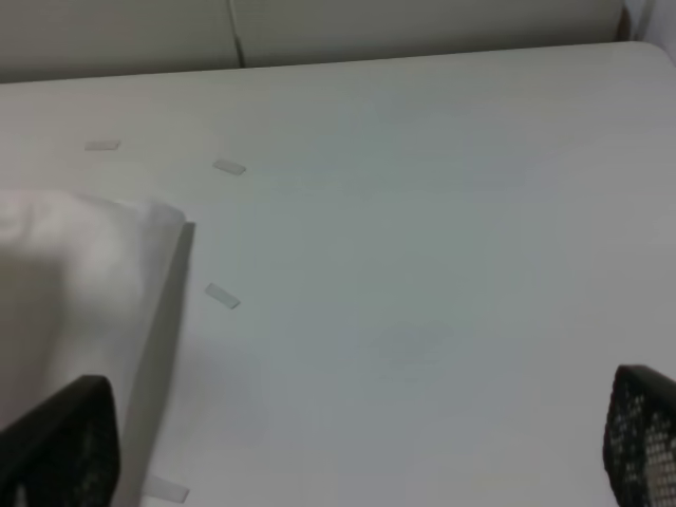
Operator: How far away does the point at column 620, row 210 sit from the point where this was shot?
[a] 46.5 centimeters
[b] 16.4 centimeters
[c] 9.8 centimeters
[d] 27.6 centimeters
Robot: [a] 46.5 centimeters
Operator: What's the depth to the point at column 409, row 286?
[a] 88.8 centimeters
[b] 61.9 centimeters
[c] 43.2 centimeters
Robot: [c] 43.2 centimeters
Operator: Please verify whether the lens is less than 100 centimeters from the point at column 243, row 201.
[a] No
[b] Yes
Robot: [b] Yes
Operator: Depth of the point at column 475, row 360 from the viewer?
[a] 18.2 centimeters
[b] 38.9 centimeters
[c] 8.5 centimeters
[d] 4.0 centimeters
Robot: [b] 38.9 centimeters
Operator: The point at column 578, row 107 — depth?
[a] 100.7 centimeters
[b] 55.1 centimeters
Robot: [b] 55.1 centimeters
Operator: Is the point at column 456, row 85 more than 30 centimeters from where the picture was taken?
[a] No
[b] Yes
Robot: [b] Yes
